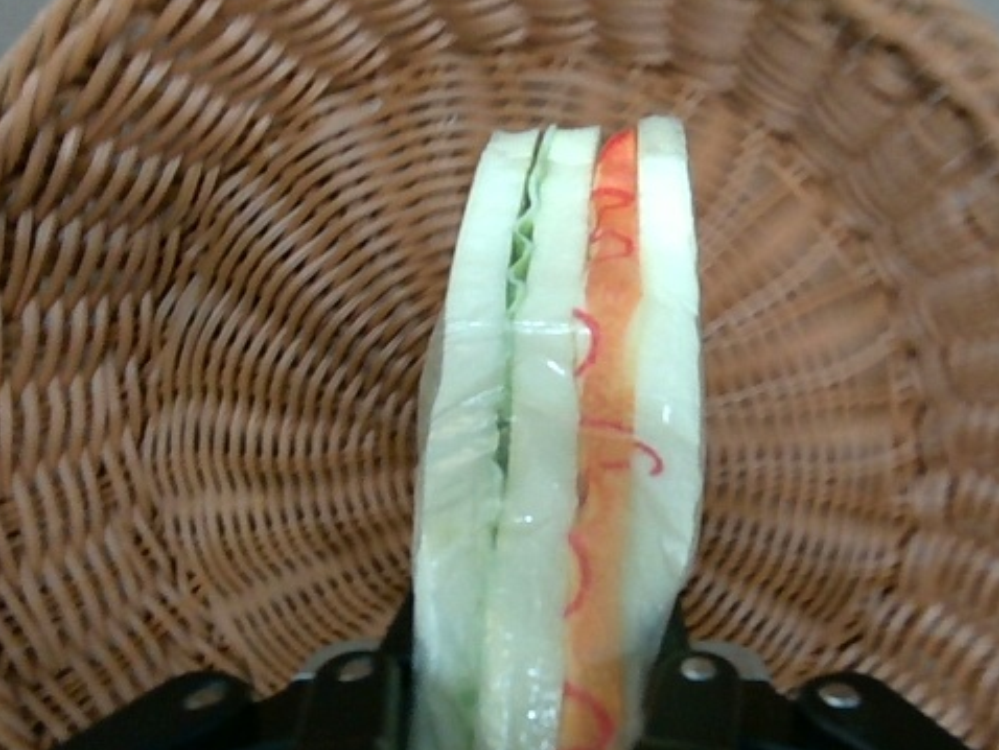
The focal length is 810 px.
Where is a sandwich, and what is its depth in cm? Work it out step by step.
Pixel: (561, 521)
Edges: (419, 470), (701, 483)
Size in pixels = sqrt((701 - 419)^2 + (483 - 470)^2) = 282 px
Physical size: about 4.6 cm
Depth = focal length * physical size / size in pixels = 810 * 4.6 / 282 = 13.2 cm
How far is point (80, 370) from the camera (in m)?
0.213
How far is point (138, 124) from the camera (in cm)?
19.2
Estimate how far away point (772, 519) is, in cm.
23.1
